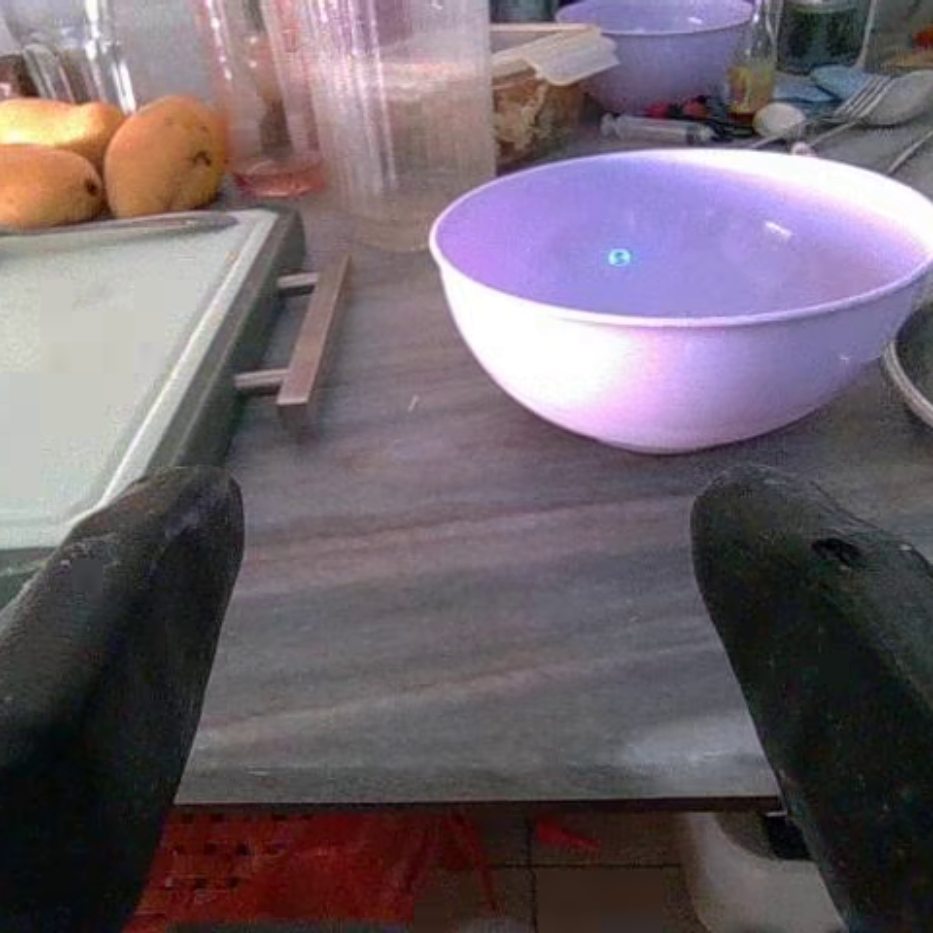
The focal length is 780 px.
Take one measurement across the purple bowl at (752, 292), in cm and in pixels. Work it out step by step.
True span ≈ 11.3 cm
Opposite edges: (452, 320), (925, 277)
Span in pixels = √((925 - 452)² + (320 - 277)²) = 475 px
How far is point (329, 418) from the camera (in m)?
0.27
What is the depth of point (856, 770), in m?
0.07
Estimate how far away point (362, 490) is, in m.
0.23
